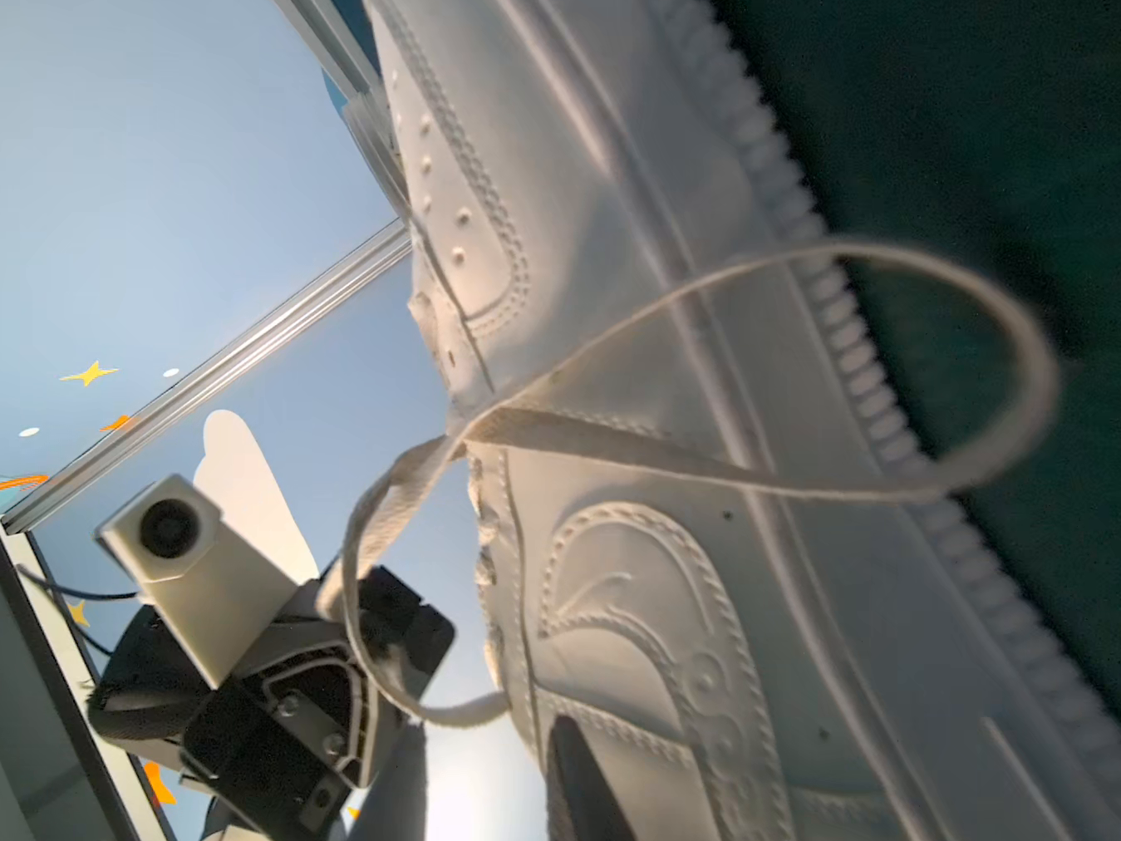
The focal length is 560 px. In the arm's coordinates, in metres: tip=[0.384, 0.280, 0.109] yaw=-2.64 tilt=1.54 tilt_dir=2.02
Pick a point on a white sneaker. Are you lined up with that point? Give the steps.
White sneaker: pixel (884, 788)
Going straight down, the gripper lands at: (1070, 476)
Error right in the image ≈ 0.043 m (measured parallel to the ground, though from here the point appears left of the landing spot)
Error up in the image ≈ 0.001 m
Image right, in the arm's axes = (cos(yaw), sin(yaw)) = (cos(-2.64), sin(-2.64)) = (-0.877, -0.481)
Image up, in the arm's axes = (-sin(yaw), cos(yaw)) = (0.481, -0.877)
Move = error right × image right + error up × image up = 0.043 × (-0.877, -0.481) + 0.001 × (0.481, -0.877) = (-0.037, -0.022) m
Target = tip + move = (0.384, 0.280) + (-0.037, -0.022) = (0.347, 0.258) m
Length of the move = √((-0.037)² + (-0.022)²) = 0.043 m
Lined up (within 0.02 m)? 0.043 ≥ 0.02, so no
